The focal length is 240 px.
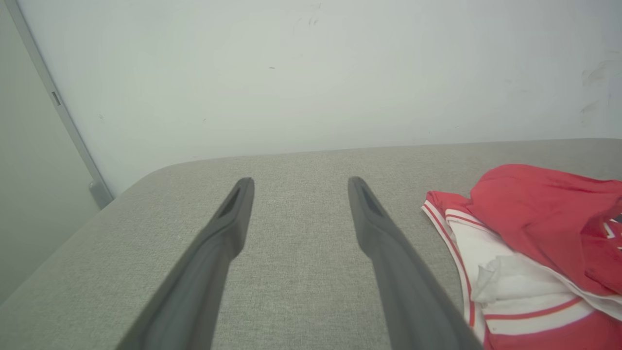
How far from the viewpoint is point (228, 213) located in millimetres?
82

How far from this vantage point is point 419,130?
0.665 m

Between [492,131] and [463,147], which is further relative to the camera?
[492,131]

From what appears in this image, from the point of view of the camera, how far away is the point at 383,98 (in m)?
0.628

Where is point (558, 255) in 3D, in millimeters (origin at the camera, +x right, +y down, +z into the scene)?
(207, 75, 188)

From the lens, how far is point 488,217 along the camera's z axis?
0.783ft

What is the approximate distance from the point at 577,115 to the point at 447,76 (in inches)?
16.34

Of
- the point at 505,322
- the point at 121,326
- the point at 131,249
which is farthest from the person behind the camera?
the point at 131,249

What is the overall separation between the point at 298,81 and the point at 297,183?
1.099ft

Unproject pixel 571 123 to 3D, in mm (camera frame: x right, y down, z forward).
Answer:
(745, -123, 643)

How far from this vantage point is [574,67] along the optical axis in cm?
57.5

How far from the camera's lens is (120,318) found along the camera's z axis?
0.708 ft

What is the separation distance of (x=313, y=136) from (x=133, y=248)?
48.9 centimetres

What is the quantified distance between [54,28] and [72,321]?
74.3cm

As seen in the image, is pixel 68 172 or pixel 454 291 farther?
pixel 68 172

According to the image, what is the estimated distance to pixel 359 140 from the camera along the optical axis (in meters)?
0.682

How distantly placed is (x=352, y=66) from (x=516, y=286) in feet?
1.765

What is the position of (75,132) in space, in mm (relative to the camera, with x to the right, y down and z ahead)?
(-712, -102, 683)

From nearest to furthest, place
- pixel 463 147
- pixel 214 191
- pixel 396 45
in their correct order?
1. pixel 214 191
2. pixel 463 147
3. pixel 396 45

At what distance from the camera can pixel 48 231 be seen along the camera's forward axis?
0.603 m

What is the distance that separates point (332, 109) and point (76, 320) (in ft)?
1.966

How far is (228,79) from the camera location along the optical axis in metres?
0.616

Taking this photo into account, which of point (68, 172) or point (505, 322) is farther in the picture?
point (68, 172)
